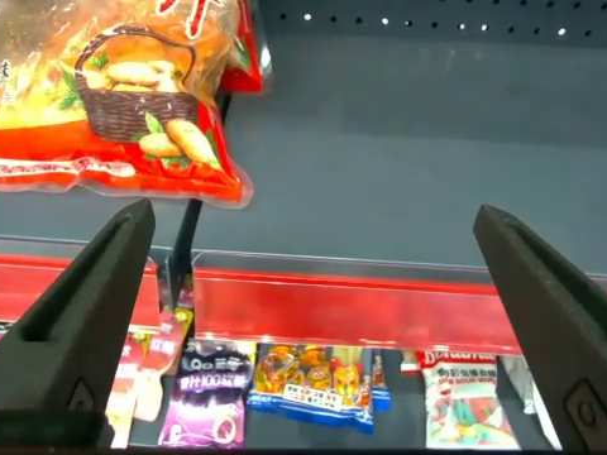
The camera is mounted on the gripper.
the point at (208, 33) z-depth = 22 cm
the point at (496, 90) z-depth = 33 cm
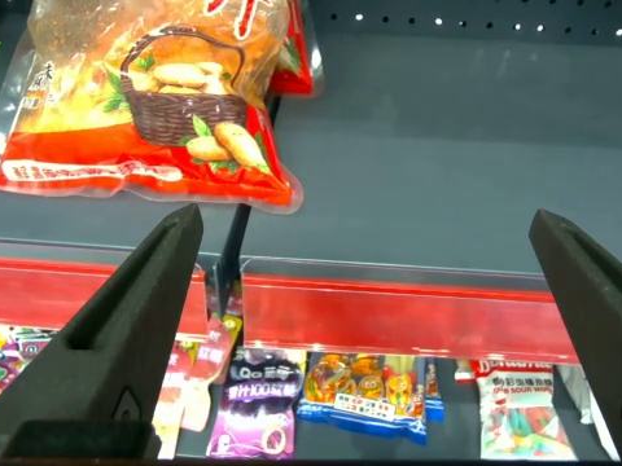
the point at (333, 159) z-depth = 25 cm
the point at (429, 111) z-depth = 29 cm
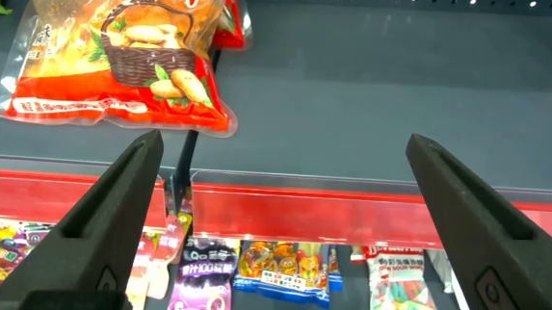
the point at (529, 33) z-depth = 37 cm
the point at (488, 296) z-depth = 8 cm
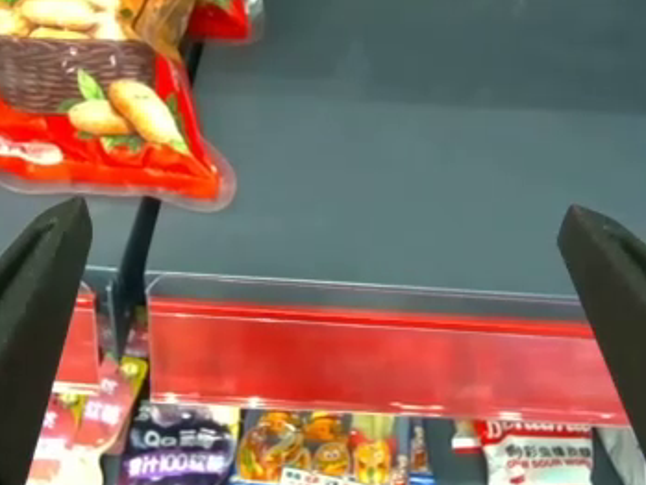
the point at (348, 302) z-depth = 20 cm
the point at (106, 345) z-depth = 20 cm
